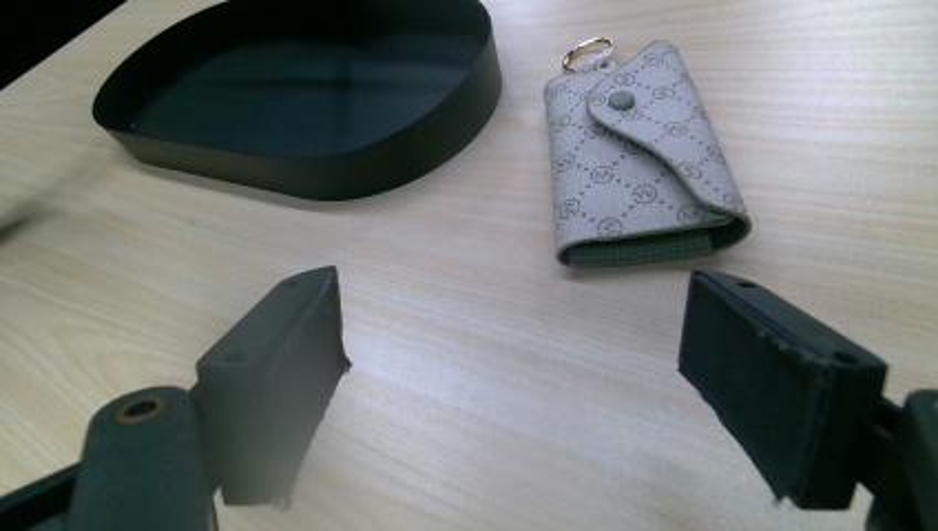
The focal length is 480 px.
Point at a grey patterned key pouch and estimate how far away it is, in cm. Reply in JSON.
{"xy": [649, 206], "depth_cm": 16.9}
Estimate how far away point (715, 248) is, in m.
0.17
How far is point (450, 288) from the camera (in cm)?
19.4
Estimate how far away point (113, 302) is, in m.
0.24
